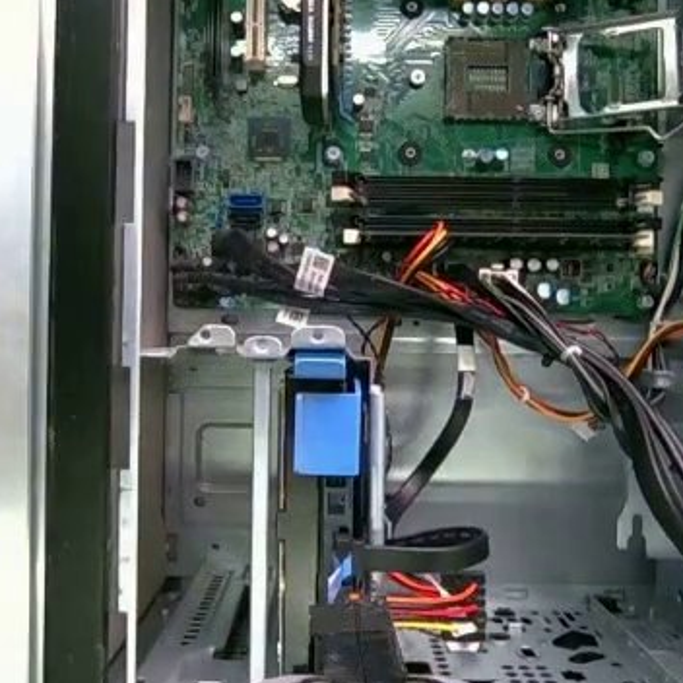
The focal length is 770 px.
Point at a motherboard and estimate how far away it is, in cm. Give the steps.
Pixel: (406, 49)
Edge pixels: (175, 76), (666, 88)
Apparent size = √((666 - 175)² + (88 - 76)²) = 491 px
True size ≈ 24.1 cm
Depth = focal length · true size / apparent size = 770 · 24.1 / 491 = 37.8 cm
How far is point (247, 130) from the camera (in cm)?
38.9
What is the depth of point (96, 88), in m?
0.233
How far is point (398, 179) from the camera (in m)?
0.379
